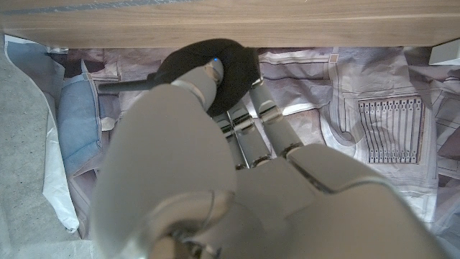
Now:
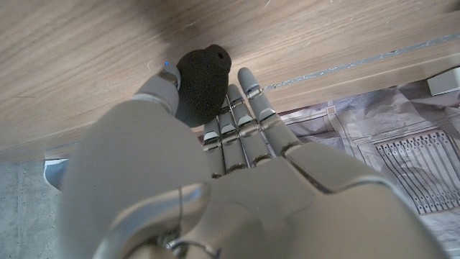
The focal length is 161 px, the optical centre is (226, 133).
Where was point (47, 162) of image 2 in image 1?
[7, 38]
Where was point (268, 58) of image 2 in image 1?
out of view
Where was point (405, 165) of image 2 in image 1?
[375, 123]
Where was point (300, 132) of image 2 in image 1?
[296, 73]
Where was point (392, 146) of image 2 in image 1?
[372, 105]
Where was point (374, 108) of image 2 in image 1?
[373, 66]
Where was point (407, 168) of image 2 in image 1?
[376, 127]
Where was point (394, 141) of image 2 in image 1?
[377, 101]
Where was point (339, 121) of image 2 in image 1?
[337, 71]
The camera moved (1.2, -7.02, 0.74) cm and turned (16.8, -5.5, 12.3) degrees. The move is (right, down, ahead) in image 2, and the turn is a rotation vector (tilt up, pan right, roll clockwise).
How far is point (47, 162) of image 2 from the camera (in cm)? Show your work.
In image 1: (7, 38)
Lens distortion: small, but non-square pixels can throw off triangulation
Estimated depth ≈ 66.2 cm
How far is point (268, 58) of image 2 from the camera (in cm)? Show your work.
In image 1: out of view, so can't triangulate
Estimated depth ≈ 20.1 cm
